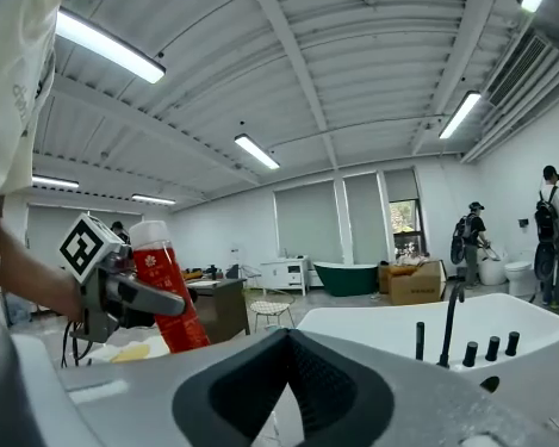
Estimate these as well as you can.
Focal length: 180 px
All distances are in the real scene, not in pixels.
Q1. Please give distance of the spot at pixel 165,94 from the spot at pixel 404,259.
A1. ~376.5 cm

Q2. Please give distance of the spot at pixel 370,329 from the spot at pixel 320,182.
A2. ~362.4 cm

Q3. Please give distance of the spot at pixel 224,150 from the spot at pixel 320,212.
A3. ~234.9 cm

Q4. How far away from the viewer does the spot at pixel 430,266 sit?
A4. ~199.5 cm

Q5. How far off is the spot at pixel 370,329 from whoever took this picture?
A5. ~84.6 cm

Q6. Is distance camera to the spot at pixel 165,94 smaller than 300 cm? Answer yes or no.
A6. yes

